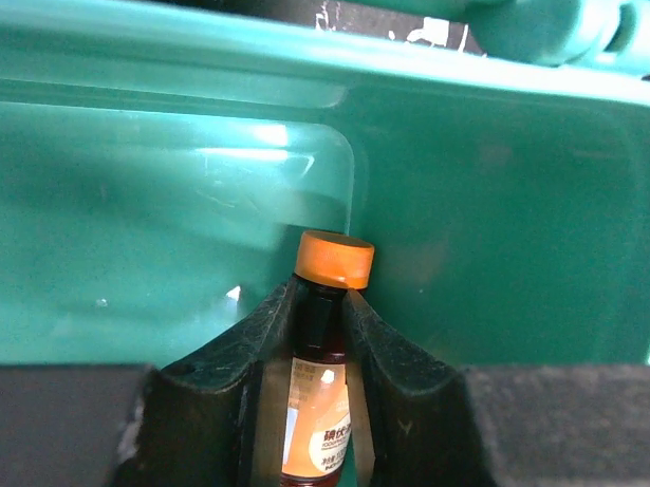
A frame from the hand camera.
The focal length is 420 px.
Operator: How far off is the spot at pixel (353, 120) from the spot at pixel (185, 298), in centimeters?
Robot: 9.4 centimeters
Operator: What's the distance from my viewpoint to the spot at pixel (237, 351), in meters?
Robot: 0.087 meters
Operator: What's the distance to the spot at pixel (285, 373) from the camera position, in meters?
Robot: 0.117 meters
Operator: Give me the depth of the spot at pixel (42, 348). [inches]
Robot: 5.8 inches
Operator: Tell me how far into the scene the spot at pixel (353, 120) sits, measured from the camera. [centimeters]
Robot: 15.0 centimeters
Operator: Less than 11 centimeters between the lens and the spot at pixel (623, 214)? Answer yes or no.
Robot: yes
